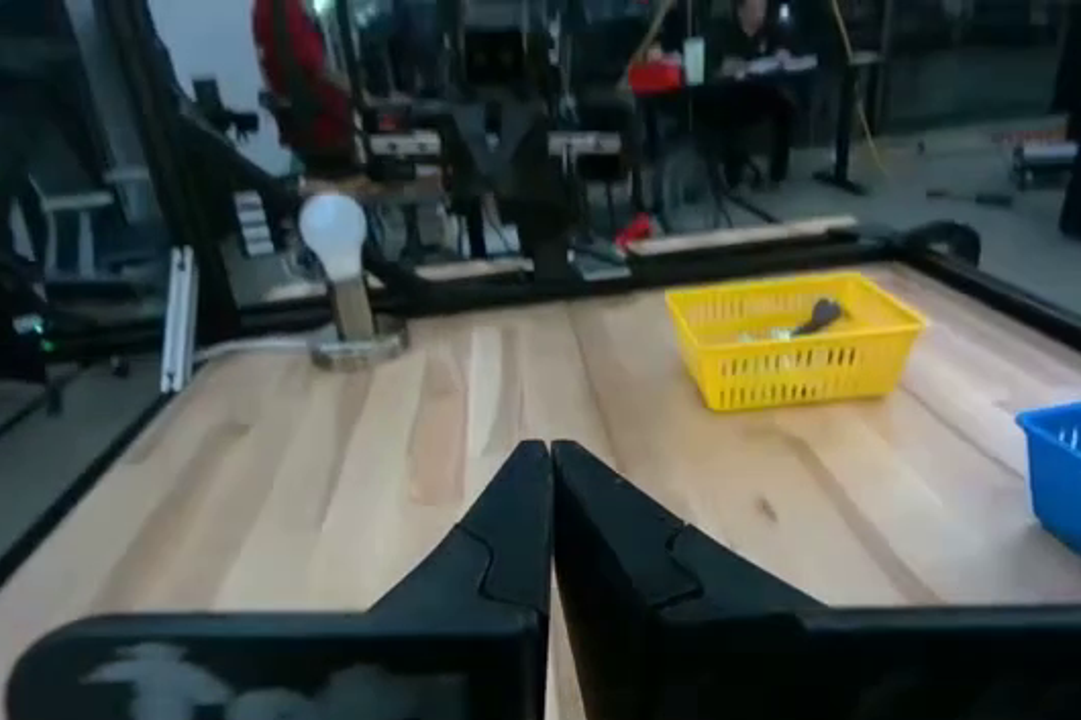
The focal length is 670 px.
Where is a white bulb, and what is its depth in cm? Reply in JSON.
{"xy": [331, 217], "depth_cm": 58.5}
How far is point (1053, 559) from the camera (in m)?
0.310
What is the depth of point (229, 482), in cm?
46.3
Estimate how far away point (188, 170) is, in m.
0.642
